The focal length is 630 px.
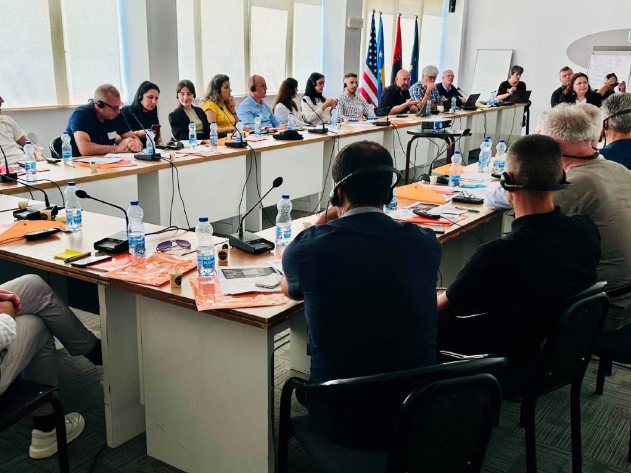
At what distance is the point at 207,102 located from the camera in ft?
20.2

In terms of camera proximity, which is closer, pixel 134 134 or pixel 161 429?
pixel 161 429

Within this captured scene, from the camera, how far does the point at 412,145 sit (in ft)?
24.0

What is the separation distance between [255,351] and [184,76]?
6653 millimetres

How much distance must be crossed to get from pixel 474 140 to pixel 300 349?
271 inches

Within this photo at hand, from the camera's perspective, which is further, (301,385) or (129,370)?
(129,370)

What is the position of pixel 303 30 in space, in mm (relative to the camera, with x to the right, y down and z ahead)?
(-192, -3091, 9525)

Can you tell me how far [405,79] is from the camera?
874 cm

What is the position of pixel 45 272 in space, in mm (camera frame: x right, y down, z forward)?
(-1241, 168, 2842)

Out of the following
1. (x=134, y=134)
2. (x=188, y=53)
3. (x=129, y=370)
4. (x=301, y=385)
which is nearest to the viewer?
(x=301, y=385)

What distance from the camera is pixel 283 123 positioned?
270 inches

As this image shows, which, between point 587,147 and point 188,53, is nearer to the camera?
point 587,147

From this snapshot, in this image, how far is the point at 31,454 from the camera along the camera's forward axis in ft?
7.11

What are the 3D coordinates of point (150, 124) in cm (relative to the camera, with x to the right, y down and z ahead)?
(-144, -97, 544)

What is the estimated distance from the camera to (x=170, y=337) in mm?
2006

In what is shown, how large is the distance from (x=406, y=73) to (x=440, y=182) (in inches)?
204

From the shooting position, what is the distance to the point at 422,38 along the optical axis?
40.4 ft

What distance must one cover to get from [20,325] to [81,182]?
183 cm

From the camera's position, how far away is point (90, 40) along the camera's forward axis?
665cm

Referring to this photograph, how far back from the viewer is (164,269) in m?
2.14

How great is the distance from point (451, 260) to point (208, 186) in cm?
186

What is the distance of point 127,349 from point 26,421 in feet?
1.90

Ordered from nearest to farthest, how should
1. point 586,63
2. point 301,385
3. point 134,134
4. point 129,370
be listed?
point 301,385, point 129,370, point 134,134, point 586,63
